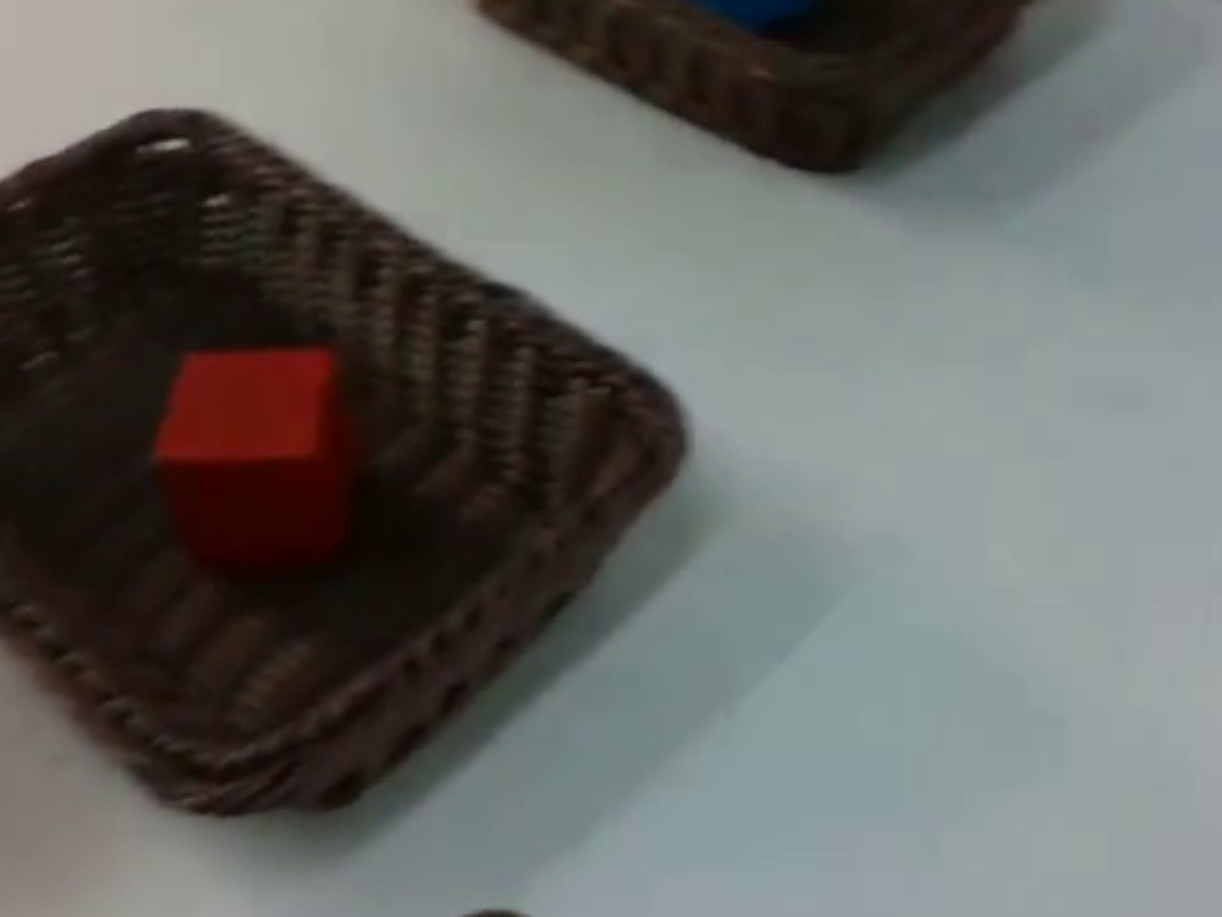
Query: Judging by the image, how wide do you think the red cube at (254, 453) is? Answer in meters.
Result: approx. 0.056 meters
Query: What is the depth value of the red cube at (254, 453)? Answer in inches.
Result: approx. 18.9 inches
